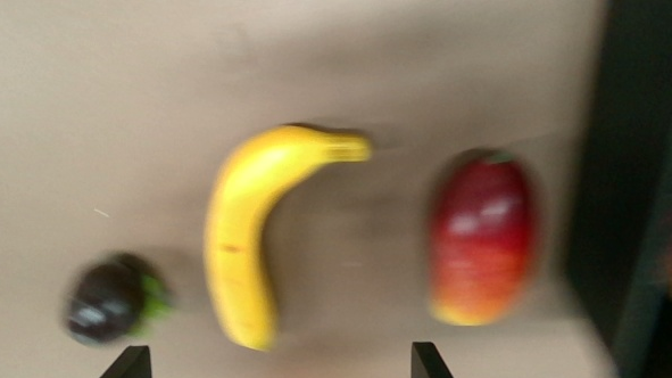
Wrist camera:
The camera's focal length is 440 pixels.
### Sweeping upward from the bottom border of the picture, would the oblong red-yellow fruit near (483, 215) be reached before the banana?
yes

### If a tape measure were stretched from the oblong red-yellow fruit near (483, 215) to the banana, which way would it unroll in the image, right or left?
left

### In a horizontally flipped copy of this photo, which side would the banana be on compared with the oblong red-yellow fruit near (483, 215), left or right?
right

